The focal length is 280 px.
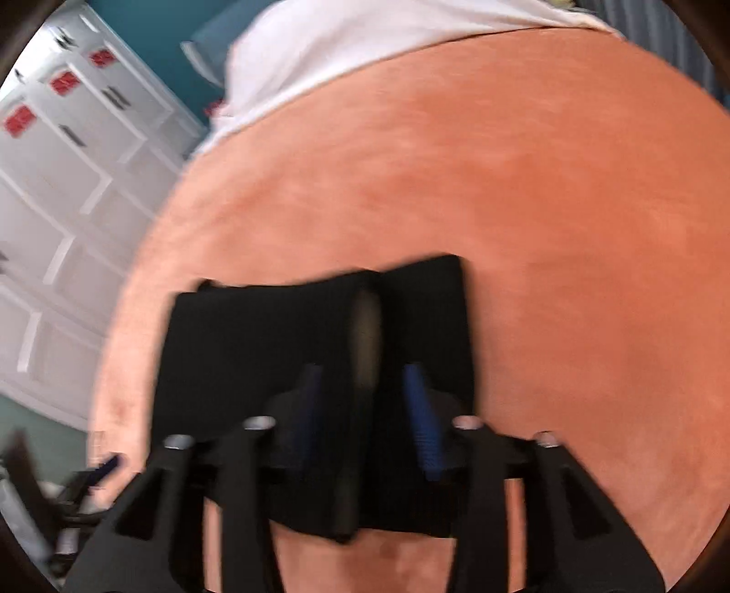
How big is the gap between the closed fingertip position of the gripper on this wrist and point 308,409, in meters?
0.04

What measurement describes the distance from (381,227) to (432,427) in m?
0.21

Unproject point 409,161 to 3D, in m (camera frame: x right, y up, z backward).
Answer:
(0.050, 0.155, -0.291)

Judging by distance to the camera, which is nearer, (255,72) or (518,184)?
(518,184)

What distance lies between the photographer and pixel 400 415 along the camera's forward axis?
161 millimetres

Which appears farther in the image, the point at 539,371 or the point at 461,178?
the point at 461,178

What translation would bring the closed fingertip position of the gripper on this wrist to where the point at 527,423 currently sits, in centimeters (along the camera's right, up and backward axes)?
(9.6, -3.9, -0.7)

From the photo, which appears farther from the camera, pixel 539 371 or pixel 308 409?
pixel 539 371

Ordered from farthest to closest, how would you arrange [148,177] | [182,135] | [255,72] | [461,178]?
[182,135]
[148,177]
[255,72]
[461,178]

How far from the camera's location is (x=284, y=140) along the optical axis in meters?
0.50

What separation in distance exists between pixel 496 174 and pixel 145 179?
5.750ft

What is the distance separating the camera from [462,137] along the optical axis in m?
0.28

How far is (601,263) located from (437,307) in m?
0.14

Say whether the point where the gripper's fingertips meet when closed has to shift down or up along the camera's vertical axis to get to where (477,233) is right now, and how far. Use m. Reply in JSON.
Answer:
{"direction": "up", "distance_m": 0.088}

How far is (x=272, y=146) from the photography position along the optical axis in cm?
51.0

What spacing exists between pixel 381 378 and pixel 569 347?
12.7 cm

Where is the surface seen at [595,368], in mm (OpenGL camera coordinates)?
(146, -45, -129)

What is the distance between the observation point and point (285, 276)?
28.4cm

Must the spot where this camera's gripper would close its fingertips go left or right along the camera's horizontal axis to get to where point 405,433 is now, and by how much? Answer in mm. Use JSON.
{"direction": "right", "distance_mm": 23}

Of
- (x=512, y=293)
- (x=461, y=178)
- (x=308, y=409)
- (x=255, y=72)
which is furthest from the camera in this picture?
(x=255, y=72)

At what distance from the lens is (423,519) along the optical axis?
12.4 centimetres

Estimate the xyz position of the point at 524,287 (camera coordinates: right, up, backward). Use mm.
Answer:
(113, 7, -175)

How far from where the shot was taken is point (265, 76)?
685mm

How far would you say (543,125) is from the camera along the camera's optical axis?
0.24 m

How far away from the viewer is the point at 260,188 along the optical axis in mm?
425

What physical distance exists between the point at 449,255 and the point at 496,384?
100 millimetres

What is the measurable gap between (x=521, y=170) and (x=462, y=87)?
0.805ft
